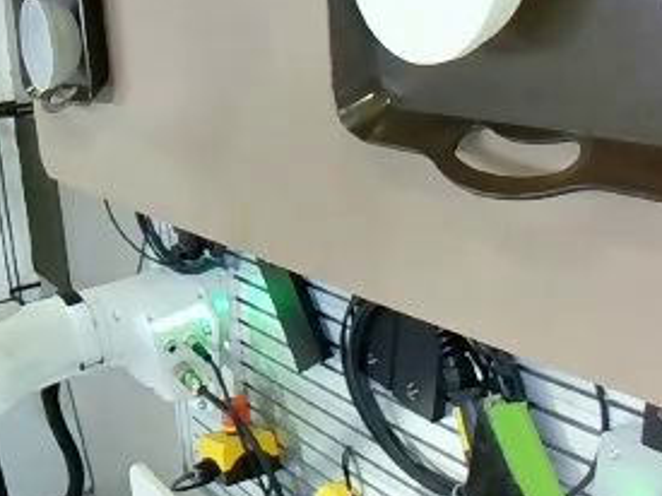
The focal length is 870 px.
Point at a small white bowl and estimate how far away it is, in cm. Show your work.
Pixel: (49, 30)
Edge pixels: (50, 1), (50, 90)
Span in the image = 90 - 1 = 89 px
Physical span ≈ 10.7 cm
Distance from the camera = focal length × physical span / span in the image = 870 × 10.7 / 89 = 104.6 cm
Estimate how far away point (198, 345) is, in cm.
113.7
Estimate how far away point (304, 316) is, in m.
0.96
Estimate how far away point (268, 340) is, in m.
1.05
